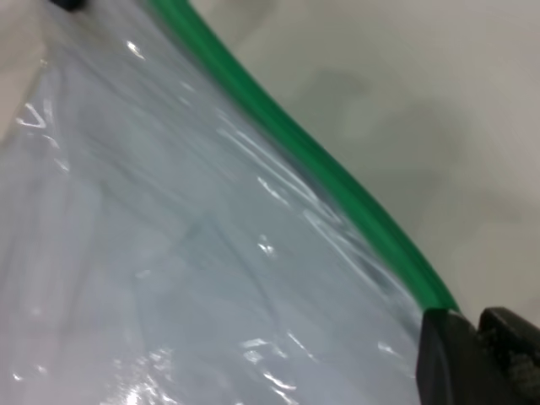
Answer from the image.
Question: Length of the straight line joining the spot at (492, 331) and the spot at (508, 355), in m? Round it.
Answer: approximately 0.01 m

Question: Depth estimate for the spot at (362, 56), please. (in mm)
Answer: approximately 249 mm

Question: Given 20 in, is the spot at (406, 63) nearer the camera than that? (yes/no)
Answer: yes

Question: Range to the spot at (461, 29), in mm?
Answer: approximately 236 mm

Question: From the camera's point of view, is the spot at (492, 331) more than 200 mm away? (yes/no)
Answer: no

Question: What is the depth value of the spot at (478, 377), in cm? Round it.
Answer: approximately 9 cm

